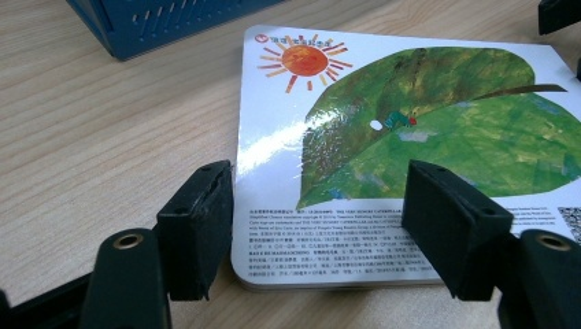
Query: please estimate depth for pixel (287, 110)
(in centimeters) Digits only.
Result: 12.2
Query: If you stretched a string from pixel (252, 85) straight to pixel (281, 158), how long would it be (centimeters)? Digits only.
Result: 4.7
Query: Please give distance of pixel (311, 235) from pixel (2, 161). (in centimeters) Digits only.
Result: 12.0
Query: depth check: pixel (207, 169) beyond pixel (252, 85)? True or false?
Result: false
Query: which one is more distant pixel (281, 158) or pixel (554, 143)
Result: pixel (554, 143)
